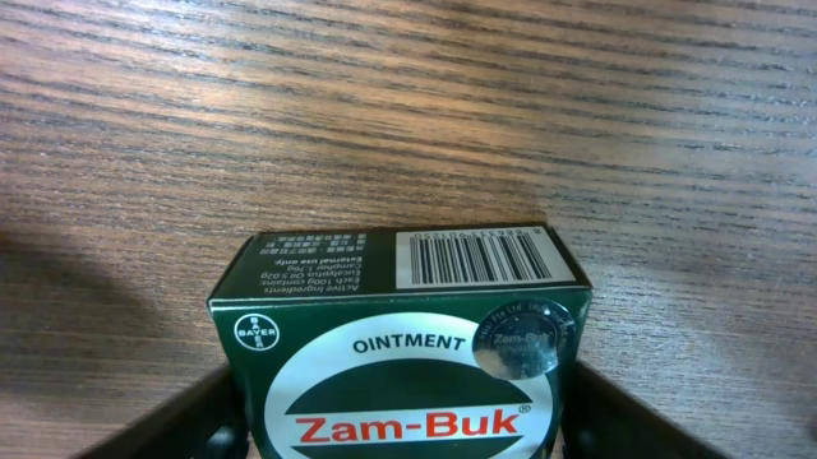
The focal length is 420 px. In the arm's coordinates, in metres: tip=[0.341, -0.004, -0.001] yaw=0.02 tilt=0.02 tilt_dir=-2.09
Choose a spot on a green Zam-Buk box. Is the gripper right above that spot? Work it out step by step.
Green Zam-Buk box: pixel (401, 330)
Going straight down, the gripper lands at: (406, 377)
Gap right in the image ≈ 0.000 m
Gap up in the image ≈ 0.026 m
Image right, in the arm's axes = (cos(yaw), sin(yaw)) = (cos(0.02), sin(0.02)) = (1.000, 0.020)
Image up, in the arm's axes = (-sin(yaw), cos(yaw)) = (-0.020, 1.000)
Move = gap right × image right + gap up × image up = 0.000 × (1.000, 0.020) + 0.026 × (-0.020, 1.000) = (-0.001, 0.026) m
New position = tip + move = (0.341, -0.004) + (-0.001, 0.026) = (0.340, 0.022) m
Length of the move = √((-0.001)² + 0.026²) = 0.026 m
Lined up (within 0.02 m)? 0.026 ≥ 0.02, so no
